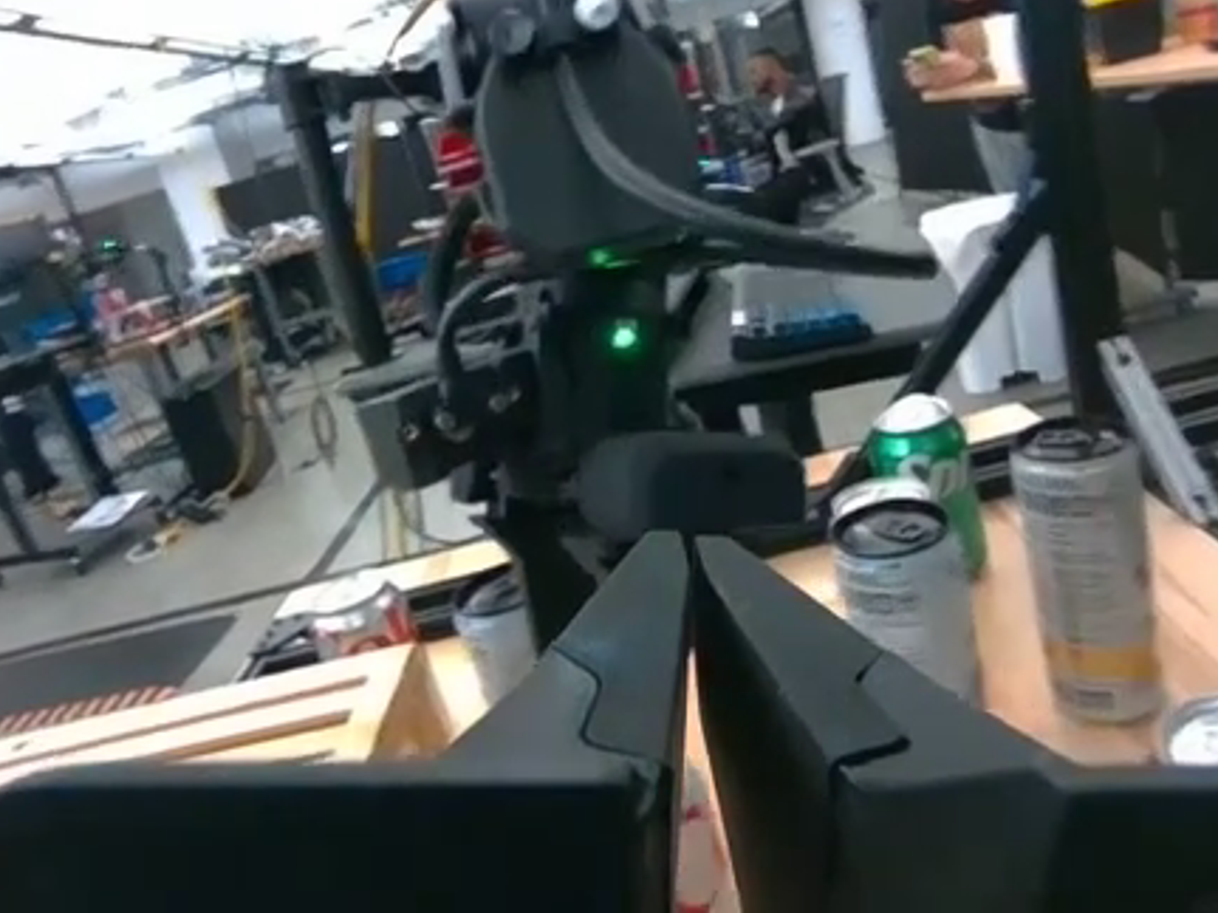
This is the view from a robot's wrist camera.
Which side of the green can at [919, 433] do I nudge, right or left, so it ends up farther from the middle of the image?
left
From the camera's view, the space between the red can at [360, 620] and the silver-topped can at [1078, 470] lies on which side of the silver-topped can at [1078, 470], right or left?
left
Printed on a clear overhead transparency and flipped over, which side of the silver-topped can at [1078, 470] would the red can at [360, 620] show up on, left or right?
right
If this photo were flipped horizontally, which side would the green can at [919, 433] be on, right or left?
left
